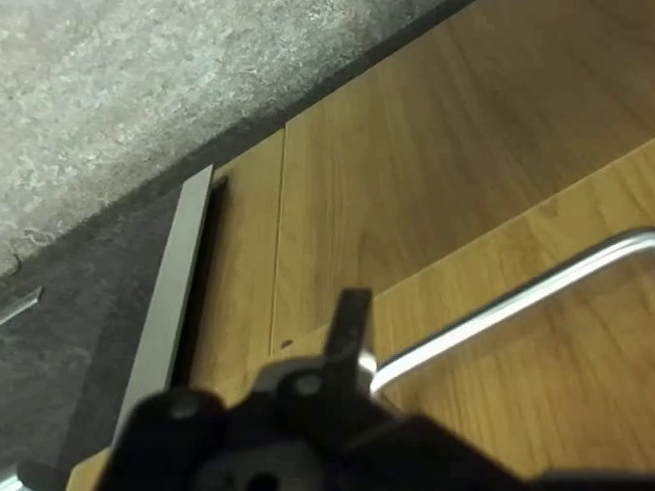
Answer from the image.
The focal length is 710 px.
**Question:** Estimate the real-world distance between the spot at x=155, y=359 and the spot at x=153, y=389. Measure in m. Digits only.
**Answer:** 0.039

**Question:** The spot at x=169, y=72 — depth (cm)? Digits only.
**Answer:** 98.4

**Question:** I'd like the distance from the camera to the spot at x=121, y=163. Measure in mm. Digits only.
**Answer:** 1058

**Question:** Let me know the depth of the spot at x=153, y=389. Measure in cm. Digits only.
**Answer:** 57.5

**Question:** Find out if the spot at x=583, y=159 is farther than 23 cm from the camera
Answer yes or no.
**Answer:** Yes.

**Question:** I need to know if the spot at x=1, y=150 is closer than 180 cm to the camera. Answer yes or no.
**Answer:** Yes.

